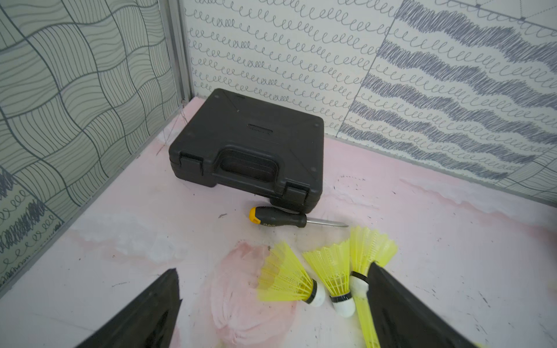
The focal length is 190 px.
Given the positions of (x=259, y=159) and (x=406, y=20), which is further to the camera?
(x=406, y=20)

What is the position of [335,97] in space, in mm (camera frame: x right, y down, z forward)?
(135, -148, 431)

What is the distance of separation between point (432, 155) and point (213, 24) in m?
0.564

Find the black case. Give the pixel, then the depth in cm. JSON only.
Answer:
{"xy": [260, 129], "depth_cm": 33.2}

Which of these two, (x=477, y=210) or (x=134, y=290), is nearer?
(x=134, y=290)

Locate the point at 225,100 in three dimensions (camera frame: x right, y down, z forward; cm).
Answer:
(-9.1, -12.0, 36.7)

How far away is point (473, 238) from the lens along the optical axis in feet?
1.149

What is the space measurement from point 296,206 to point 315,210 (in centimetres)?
5.2

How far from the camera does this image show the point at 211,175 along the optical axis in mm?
289

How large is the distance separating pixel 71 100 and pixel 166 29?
0.735ft

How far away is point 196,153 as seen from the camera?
275mm

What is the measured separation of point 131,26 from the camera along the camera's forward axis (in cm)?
31.4

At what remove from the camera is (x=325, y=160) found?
0.412 metres

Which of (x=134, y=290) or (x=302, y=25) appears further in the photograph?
(x=302, y=25)

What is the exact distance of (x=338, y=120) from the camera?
1.523ft

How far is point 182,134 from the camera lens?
0.292 meters

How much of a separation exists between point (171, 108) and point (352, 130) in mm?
441

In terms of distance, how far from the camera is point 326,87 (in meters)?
0.420
